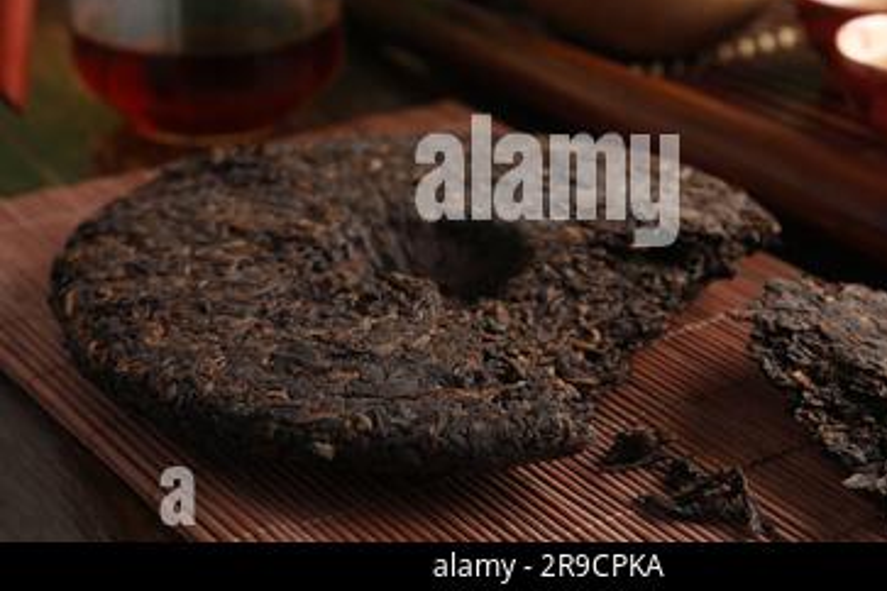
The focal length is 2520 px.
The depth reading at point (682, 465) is twenty-five inches.
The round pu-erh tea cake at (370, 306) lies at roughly twenty-six inches from the camera.
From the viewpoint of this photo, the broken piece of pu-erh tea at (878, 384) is twenty-five inches away.
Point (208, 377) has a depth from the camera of twenty-five inches.
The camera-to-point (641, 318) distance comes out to twenty-seven inches.
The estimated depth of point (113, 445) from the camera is twenty-six inches.
